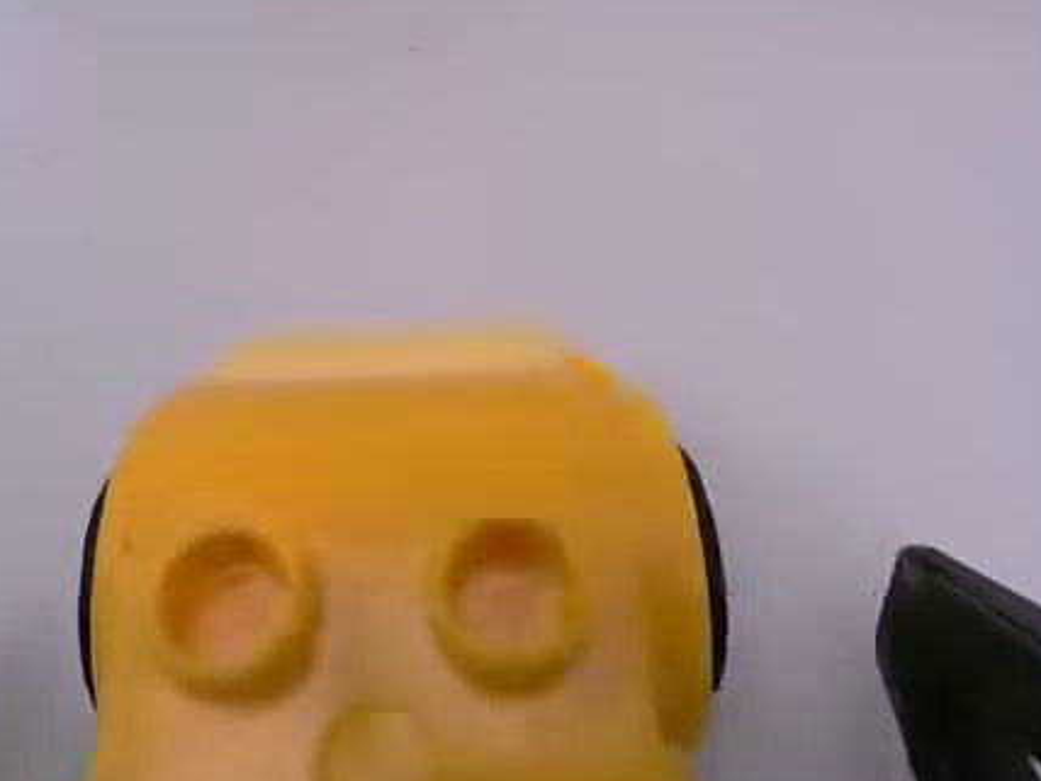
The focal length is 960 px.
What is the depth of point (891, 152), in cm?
15.6
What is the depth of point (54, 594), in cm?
11.8
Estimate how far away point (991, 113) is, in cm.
16.0
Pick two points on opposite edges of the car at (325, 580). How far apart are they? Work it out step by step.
Real size ≈ 5.4 cm
Edges: (93, 580), (706, 580)
Size in the image = 706 − 93 = 613 px
